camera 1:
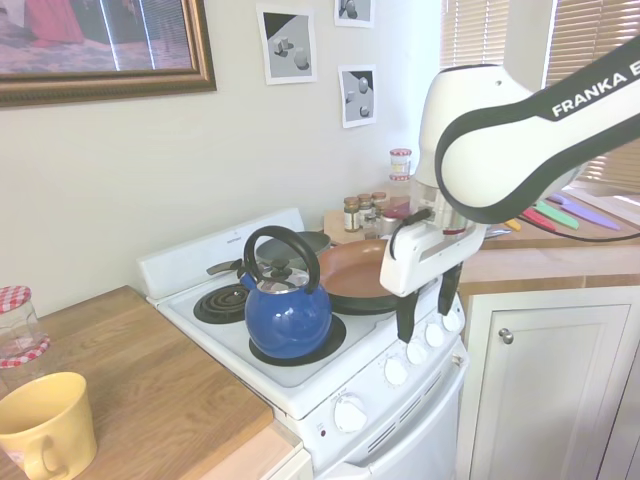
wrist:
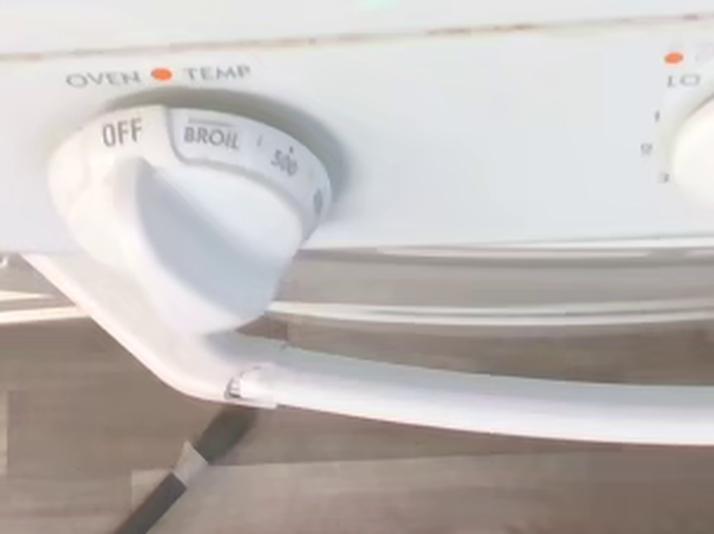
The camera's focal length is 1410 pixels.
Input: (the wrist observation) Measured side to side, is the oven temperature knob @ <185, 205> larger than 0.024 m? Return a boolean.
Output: true
